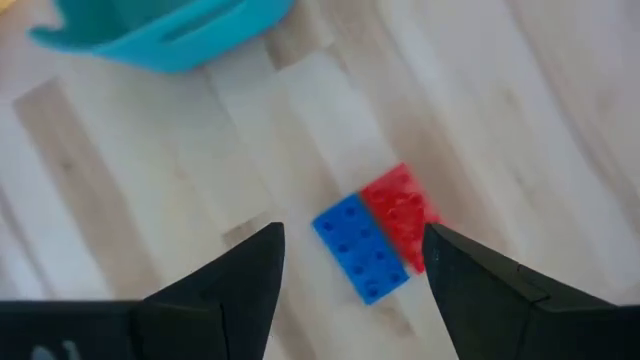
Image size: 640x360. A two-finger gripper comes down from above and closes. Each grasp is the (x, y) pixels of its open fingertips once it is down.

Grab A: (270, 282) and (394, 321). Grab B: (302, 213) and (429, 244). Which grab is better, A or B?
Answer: B

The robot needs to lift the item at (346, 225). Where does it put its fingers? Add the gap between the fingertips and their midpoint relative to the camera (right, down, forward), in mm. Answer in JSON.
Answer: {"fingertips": [[328, 271], [442, 192]], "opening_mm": 90, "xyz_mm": [39, 33, 211]}

